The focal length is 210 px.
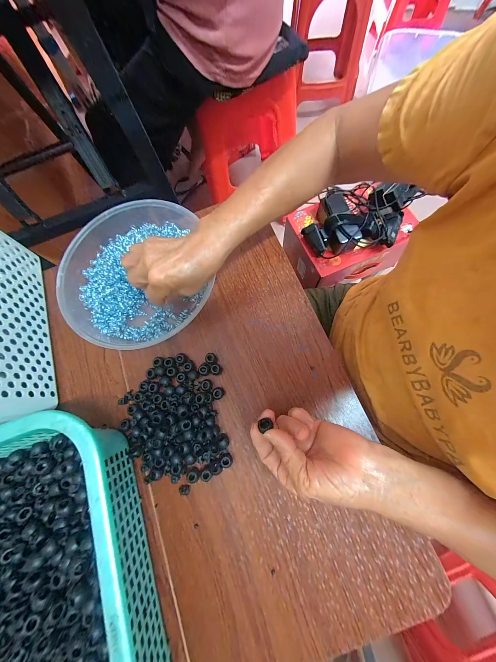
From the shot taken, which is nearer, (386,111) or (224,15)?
(386,111)

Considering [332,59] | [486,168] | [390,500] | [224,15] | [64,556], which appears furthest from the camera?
[332,59]

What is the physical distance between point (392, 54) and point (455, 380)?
75.26 inches

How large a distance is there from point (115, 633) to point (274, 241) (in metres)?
0.424

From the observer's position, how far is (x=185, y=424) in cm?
25.5

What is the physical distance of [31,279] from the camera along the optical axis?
32.3cm

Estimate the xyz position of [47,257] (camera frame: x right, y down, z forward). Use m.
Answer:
(-0.605, -0.222, 0.638)

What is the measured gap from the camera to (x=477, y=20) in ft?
4.614

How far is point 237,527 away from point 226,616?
77 millimetres

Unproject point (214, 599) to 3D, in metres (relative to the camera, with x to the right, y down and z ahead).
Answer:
(-0.035, 0.286, 0.226)

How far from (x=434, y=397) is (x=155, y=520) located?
1.104 ft

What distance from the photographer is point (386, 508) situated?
0.576 feet

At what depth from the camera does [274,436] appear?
0.200 meters

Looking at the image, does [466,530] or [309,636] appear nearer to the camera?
[466,530]

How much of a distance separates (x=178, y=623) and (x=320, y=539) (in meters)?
0.176

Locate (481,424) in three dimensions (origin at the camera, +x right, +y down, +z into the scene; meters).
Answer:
(0.190, 0.076, 0.172)

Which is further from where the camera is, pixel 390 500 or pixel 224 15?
pixel 224 15

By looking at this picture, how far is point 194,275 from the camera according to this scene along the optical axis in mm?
237

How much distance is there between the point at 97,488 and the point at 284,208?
1.106 ft

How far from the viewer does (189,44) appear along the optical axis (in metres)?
0.400

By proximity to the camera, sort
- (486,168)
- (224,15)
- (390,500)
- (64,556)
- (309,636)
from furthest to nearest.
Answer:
(224,15), (309,636), (64,556), (390,500), (486,168)

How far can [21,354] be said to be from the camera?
0.877ft

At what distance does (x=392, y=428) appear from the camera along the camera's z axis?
261mm
